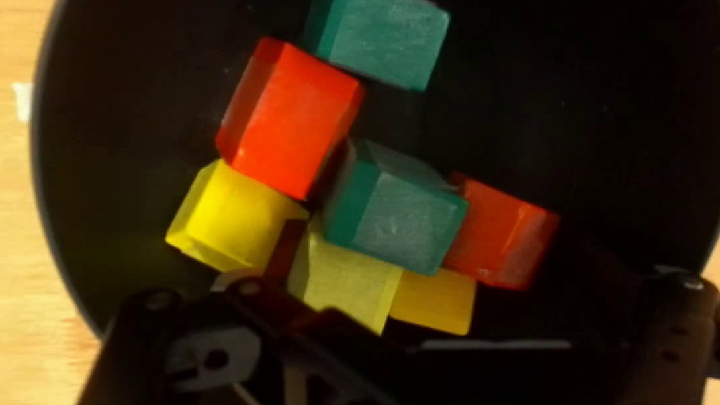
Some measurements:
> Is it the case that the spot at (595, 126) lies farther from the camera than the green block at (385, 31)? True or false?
true
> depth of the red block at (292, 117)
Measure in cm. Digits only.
14.3
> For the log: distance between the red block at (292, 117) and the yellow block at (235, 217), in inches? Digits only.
1.5
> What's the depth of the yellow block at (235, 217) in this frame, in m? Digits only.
0.154
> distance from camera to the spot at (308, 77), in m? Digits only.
0.141
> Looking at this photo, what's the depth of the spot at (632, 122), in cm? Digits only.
15.2
